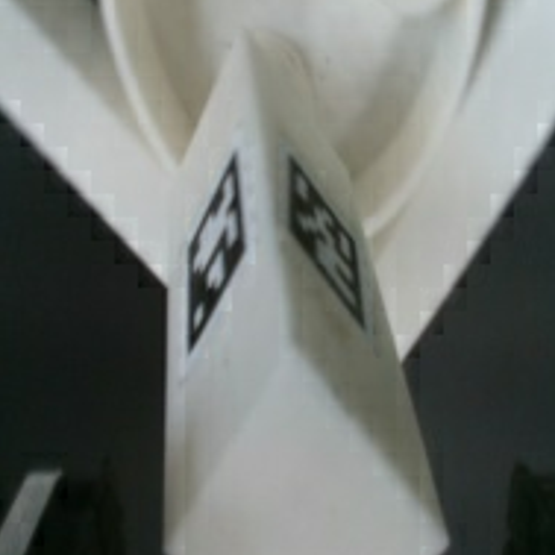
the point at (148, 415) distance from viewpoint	212 mm
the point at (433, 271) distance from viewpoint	143 mm
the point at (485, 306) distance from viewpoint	179 mm
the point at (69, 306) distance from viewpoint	197 mm
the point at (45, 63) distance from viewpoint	135 mm
